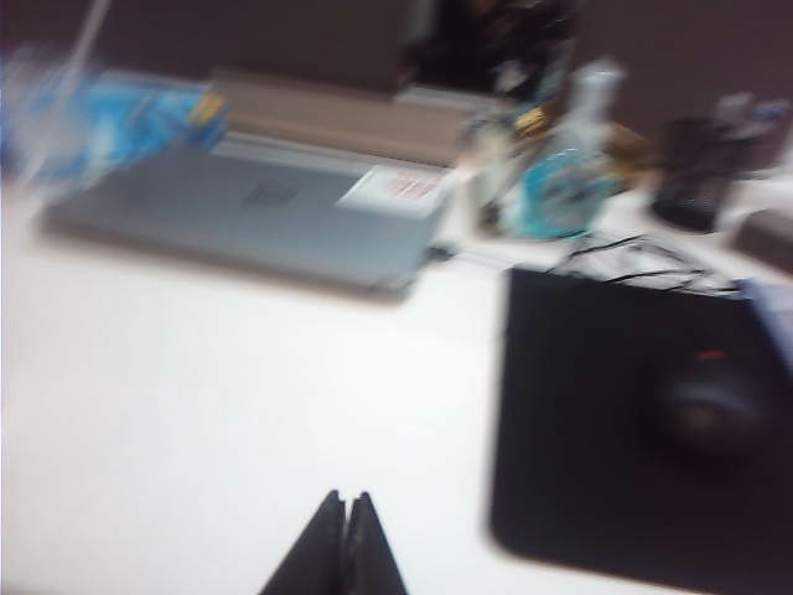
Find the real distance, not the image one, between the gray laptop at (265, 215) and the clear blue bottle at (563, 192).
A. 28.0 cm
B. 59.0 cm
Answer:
A.
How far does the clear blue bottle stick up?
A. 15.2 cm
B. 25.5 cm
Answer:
A.
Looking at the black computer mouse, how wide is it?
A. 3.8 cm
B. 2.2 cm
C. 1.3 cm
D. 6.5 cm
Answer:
D.
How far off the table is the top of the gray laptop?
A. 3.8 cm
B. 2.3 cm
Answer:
B.
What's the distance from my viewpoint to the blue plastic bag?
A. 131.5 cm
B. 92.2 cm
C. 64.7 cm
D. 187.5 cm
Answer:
C.
